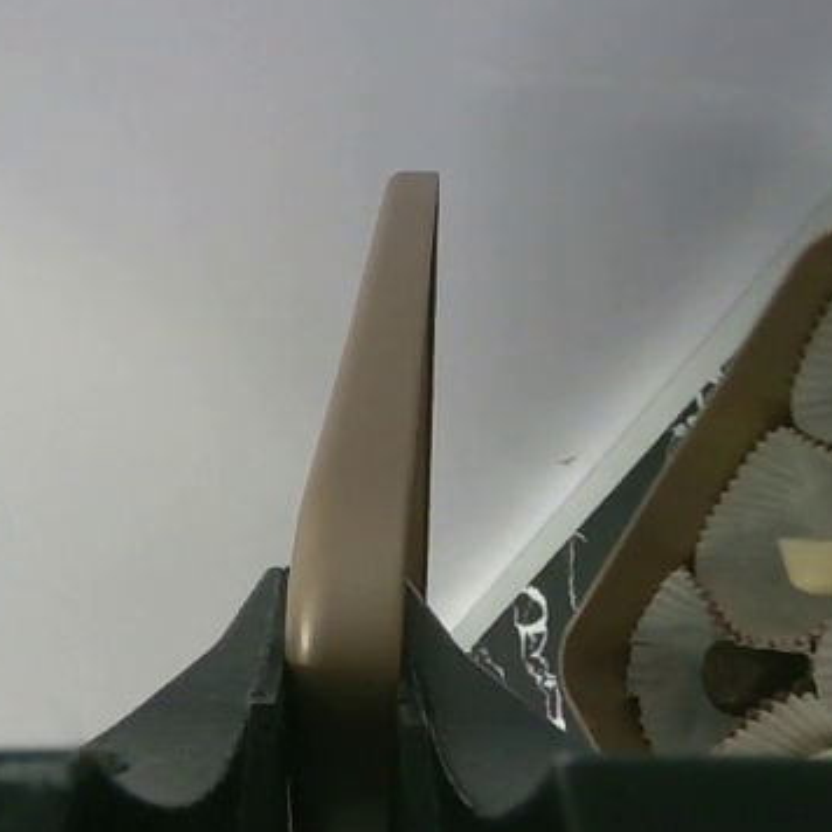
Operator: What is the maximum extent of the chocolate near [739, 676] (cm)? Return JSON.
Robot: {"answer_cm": 3.0}
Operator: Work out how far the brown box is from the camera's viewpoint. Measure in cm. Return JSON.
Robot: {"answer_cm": 30.1}
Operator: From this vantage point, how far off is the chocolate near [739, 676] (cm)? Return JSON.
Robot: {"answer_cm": 29.7}
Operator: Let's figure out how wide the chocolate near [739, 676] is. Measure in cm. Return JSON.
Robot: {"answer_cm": 1.9}
